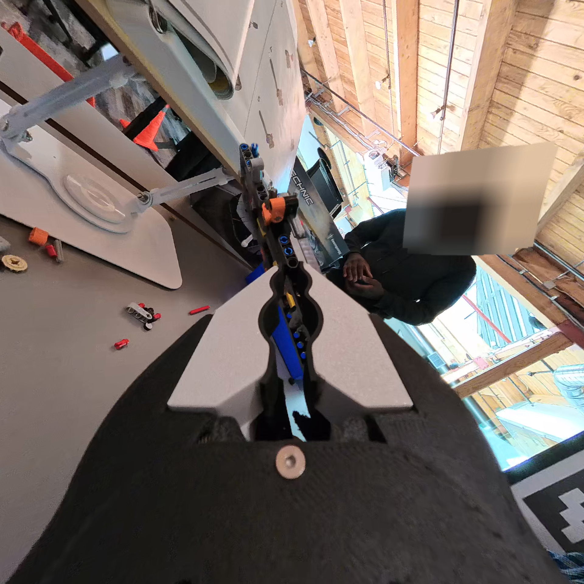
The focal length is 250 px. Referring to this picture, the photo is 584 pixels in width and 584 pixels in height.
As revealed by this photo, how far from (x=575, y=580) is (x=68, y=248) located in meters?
0.695

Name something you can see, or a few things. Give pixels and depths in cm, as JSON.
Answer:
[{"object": "table", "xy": [78, 363], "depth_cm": 17.2}, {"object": "lego build", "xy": [271, 220], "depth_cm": 14.6}]

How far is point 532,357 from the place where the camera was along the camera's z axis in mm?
3228

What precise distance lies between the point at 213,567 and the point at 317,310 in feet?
0.238

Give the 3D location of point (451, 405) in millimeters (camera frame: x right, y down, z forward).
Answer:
(41, 29, 63)

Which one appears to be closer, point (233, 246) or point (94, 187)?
point (94, 187)

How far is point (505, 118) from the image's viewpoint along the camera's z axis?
9.090 feet

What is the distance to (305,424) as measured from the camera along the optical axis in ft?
0.940

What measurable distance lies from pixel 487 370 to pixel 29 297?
4.468 metres

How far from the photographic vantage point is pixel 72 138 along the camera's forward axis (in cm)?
32.2

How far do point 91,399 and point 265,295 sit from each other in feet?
0.509

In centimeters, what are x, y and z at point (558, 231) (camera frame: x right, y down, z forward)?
(328.4, -75.1, 301.8)

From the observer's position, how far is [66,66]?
2.274 metres

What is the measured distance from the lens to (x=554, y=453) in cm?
50.7

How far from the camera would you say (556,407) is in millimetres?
4039

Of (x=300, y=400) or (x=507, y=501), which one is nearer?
(x=507, y=501)

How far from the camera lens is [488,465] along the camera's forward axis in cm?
5.2
